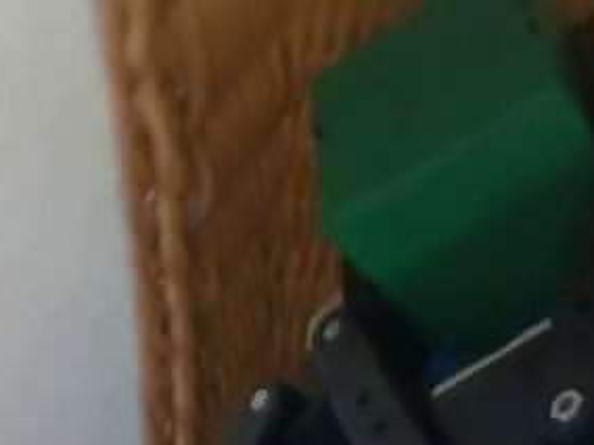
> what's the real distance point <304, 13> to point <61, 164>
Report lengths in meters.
Straight line: 0.085 m.
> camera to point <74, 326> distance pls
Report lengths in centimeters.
It's roughly 38.0 cm from the lens.
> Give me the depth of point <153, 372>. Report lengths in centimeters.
I'd estimate 30.5 cm.
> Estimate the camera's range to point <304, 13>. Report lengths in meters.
0.297 m or so.
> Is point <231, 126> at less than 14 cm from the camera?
nope
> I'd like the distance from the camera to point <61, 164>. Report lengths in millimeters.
Roughly 342 mm.
